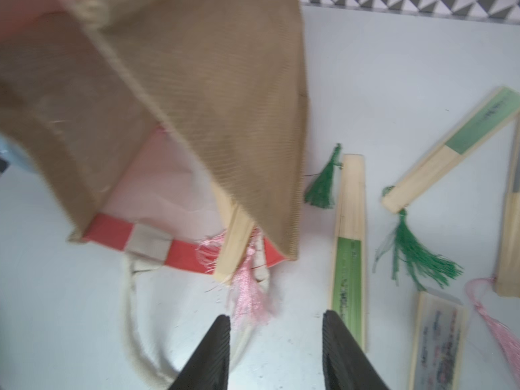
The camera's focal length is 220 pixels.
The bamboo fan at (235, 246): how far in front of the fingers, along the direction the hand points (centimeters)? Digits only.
13.0
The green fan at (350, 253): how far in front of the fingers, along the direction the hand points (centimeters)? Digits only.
13.2
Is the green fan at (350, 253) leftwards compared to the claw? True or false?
False
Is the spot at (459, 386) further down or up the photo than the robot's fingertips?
Down
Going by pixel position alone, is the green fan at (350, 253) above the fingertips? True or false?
True
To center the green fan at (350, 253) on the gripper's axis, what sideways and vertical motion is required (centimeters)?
right: 10.3, then down: 7.6
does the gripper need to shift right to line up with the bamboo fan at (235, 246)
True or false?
False
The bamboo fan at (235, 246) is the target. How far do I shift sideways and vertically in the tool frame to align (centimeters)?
left: 2.3, then down: 6.7
